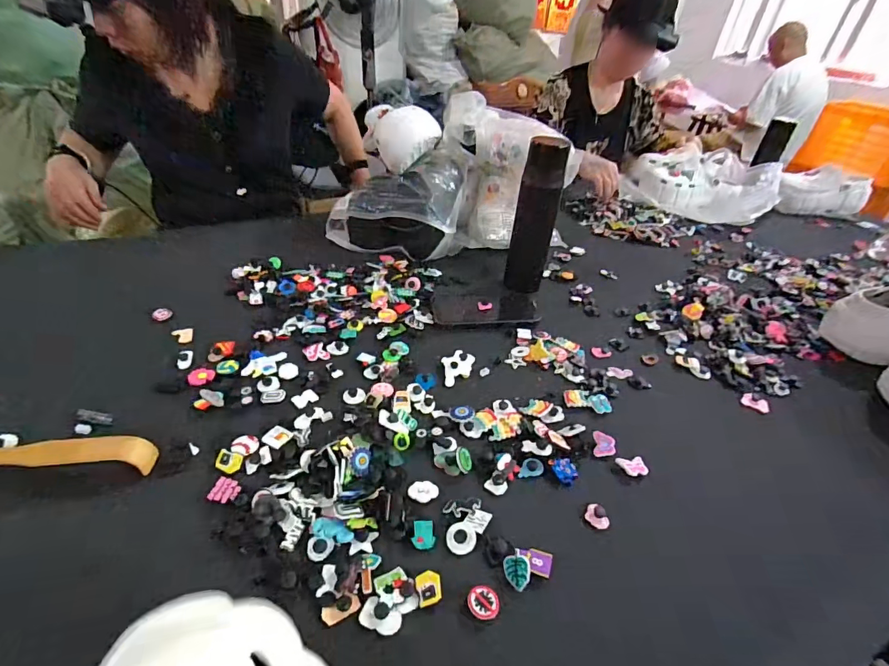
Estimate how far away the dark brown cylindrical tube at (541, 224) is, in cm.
68.9
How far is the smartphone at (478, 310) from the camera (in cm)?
69.9
